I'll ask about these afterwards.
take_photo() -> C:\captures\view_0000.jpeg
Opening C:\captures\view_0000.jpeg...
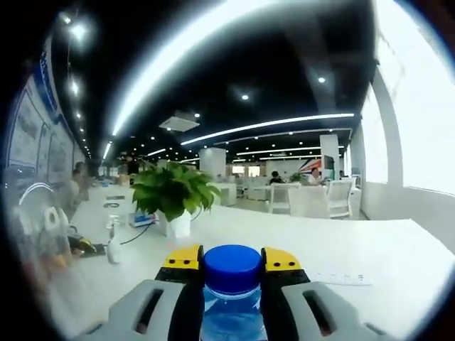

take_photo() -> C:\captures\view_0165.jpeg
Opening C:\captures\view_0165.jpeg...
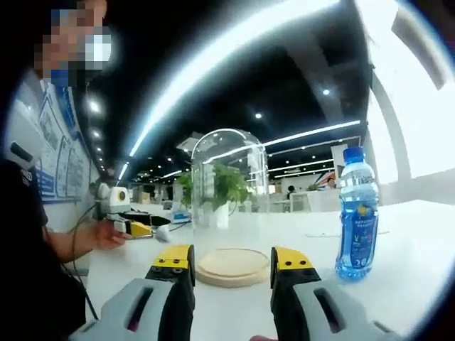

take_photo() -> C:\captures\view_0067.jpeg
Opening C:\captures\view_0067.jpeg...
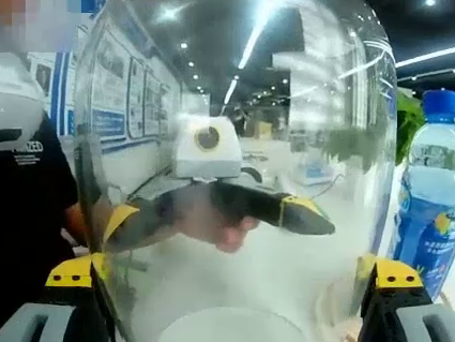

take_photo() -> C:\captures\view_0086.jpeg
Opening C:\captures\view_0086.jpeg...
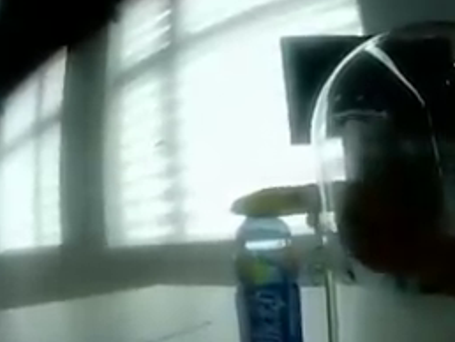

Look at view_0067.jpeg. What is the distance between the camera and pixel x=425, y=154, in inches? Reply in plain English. The depth is 5 inches.
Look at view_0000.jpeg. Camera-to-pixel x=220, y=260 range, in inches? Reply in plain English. It's 3 inches away.
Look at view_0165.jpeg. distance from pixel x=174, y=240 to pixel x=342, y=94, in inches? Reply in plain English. It comes to 147 inches.
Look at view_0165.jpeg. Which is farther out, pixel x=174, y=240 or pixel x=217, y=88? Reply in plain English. Pixel x=217, y=88 is deeper.
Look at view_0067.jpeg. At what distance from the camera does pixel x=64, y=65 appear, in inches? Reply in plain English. Estimated at 54 inches.
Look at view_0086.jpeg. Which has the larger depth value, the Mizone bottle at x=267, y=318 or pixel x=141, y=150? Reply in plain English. Looks like pixel x=141, y=150.
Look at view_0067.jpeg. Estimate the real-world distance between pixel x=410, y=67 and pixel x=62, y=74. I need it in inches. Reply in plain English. The distance is about 214 inches.
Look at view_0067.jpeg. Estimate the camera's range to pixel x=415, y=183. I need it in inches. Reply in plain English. The depth is 5 inches.
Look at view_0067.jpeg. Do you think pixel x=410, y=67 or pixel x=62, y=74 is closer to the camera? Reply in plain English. Pixel x=62, y=74, I think.
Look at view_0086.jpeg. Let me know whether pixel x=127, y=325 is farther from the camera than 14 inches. yes
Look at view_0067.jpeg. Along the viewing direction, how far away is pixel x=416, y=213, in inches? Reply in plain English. It's 5 inches away.
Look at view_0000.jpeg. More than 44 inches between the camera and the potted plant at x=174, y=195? no
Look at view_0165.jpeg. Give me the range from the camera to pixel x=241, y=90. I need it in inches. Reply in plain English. That's 101 inches.
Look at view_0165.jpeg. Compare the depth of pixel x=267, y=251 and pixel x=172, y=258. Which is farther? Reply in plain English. Farther: pixel x=267, y=251
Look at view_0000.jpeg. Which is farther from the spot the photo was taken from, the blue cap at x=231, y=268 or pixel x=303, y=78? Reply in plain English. Pixel x=303, y=78 lies farther out.
